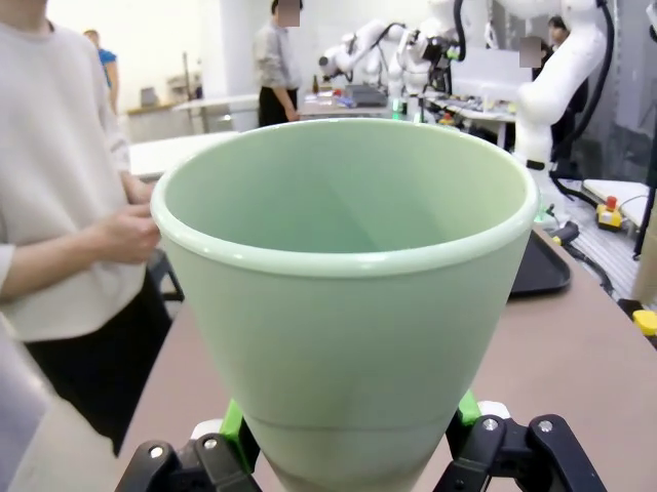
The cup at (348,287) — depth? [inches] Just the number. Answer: 2.1
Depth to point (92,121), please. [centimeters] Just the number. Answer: 49.5
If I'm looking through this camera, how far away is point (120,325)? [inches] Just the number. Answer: 22.3
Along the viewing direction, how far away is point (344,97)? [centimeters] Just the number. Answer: 231.0
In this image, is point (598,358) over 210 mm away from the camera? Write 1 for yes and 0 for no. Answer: 1
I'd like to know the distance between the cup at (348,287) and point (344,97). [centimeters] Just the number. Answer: 247.7
